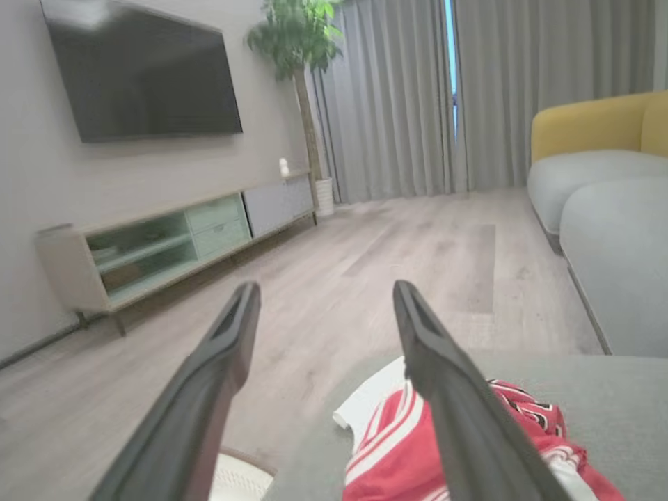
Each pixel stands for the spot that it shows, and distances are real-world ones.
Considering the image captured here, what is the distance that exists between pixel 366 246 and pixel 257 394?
143.0 cm

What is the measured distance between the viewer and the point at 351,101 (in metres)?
3.819

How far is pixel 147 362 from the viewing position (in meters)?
1.293

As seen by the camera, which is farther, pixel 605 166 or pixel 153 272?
pixel 153 272

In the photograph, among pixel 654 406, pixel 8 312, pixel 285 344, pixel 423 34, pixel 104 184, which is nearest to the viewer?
pixel 654 406

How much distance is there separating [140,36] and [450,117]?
276.6cm

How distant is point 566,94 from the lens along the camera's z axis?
3033 millimetres

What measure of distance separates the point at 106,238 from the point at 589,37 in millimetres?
3890

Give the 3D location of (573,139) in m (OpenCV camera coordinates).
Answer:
(1.641, -0.763, 2.367)

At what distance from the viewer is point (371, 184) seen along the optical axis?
4001 mm

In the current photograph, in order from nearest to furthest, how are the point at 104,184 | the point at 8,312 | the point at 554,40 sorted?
the point at 8,312 → the point at 104,184 → the point at 554,40

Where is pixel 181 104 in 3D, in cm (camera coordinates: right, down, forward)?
(-98.8, -94.9, 219.1)

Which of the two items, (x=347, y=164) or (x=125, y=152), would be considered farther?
(x=347, y=164)

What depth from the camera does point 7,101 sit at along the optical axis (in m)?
1.445

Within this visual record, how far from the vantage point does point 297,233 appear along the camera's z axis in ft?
9.856

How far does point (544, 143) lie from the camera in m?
2.470

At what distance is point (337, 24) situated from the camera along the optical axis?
3.630 m

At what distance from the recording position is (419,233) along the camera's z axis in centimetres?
237.6

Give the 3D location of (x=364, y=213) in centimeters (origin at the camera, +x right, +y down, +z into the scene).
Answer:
(29.7, -34.9, 331.1)

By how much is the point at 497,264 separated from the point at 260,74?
2604 millimetres

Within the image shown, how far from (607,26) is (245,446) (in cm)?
391.4

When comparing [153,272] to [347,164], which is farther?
[347,164]

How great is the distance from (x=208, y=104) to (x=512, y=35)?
2.697m
